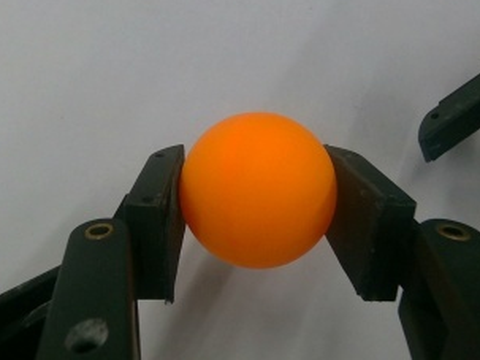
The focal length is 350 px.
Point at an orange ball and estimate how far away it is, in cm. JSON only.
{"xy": [257, 178], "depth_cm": 8.0}
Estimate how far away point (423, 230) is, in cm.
7.0
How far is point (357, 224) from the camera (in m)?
0.082
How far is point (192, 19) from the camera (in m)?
0.208
